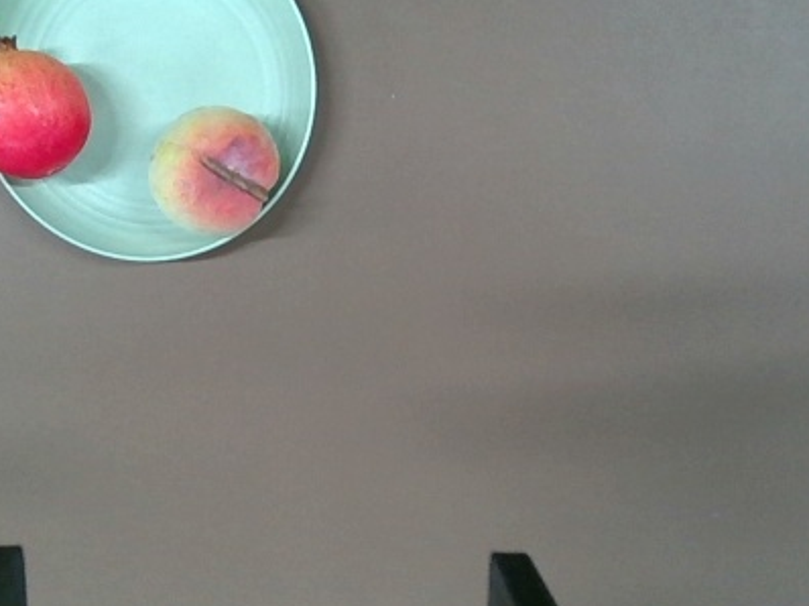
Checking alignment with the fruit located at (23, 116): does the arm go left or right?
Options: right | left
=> left
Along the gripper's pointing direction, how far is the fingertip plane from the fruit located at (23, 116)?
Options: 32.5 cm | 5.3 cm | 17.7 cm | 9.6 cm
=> 32.5 cm
